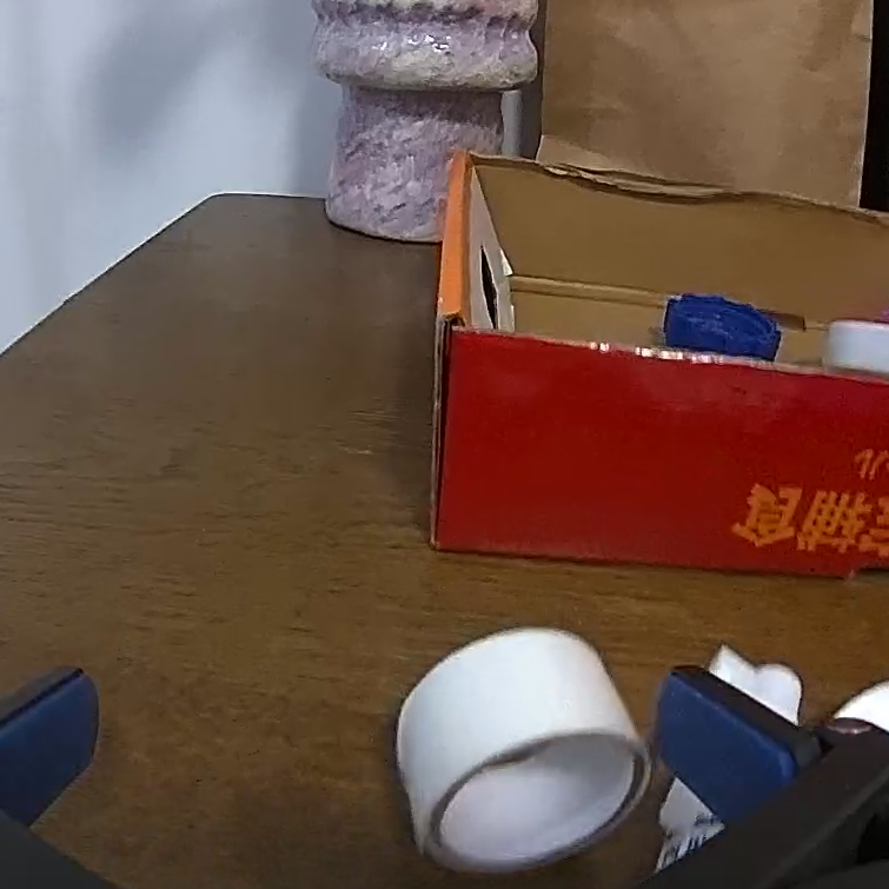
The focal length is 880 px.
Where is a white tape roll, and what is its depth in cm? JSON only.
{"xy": [478, 721], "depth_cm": 14.7}
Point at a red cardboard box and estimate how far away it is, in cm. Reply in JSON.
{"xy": [583, 439], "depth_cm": 22.7}
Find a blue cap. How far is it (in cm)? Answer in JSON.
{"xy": [701, 322], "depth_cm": 36.4}
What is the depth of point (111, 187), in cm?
64.8
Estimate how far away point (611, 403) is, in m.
0.220
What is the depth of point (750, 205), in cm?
40.4
